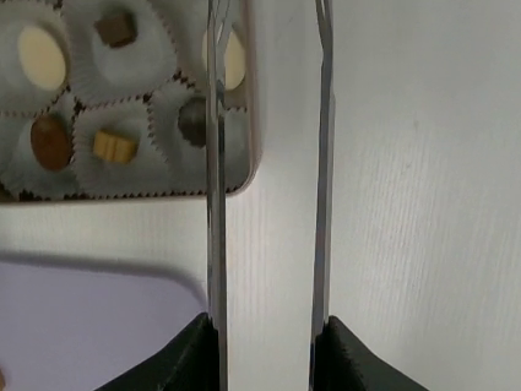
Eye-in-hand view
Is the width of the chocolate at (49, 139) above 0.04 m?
no
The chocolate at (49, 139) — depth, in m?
0.323 m
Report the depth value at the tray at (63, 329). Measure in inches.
15.5 in
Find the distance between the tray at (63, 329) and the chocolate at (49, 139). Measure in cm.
15.6 cm
